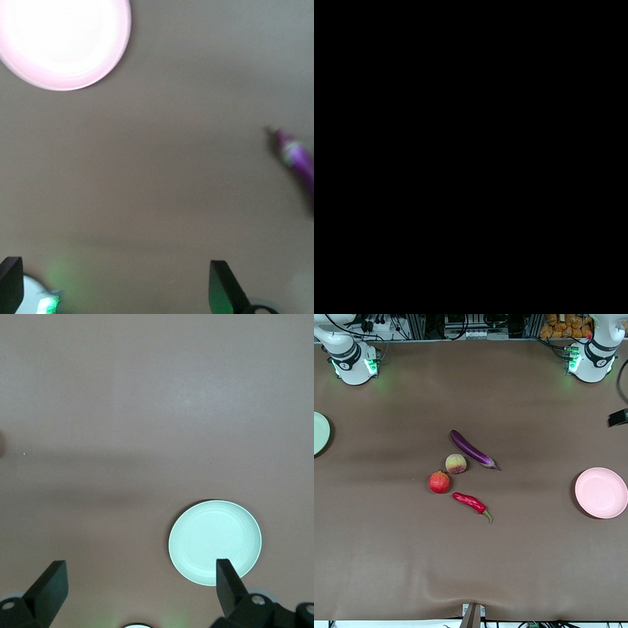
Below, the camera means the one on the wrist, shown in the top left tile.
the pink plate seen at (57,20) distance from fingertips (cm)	40.5
